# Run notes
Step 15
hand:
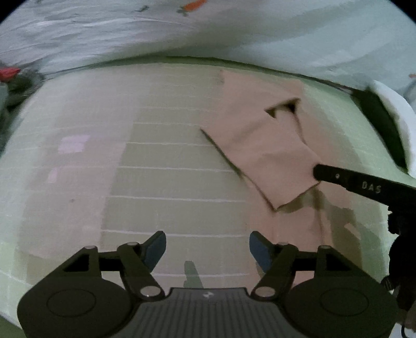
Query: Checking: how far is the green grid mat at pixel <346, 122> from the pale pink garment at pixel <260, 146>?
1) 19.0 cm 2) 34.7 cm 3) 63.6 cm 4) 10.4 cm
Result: 2
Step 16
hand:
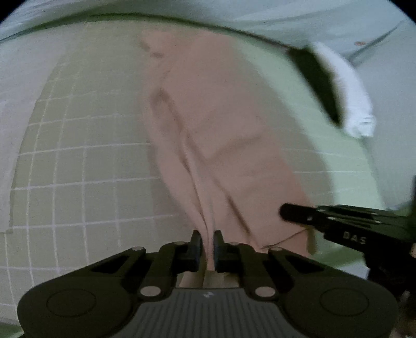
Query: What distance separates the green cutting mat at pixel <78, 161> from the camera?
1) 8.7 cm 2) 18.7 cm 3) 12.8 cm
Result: 2
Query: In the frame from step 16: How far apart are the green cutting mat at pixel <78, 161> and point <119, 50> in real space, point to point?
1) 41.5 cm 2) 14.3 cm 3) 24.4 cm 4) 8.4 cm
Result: 3
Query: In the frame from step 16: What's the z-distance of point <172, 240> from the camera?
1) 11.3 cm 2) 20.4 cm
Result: 2
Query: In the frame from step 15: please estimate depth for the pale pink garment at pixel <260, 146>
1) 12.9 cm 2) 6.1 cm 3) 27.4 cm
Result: 3
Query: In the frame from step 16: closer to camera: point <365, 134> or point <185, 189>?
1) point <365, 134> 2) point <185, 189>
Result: 2
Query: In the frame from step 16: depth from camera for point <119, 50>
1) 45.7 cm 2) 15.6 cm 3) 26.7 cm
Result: 3
